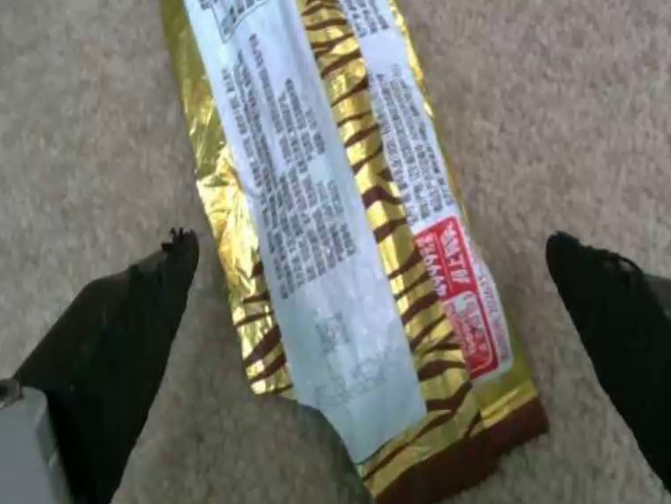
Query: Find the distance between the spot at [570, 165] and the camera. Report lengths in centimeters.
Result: 13.7 cm.
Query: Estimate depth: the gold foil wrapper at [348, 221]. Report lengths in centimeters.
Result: 11.1 cm.
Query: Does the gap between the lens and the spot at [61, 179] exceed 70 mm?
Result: Yes.
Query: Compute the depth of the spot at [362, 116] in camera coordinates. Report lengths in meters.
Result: 0.115 m.
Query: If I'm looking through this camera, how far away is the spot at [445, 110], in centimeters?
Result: 14.4 cm.
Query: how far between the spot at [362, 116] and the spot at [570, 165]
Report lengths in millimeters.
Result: 72 mm.
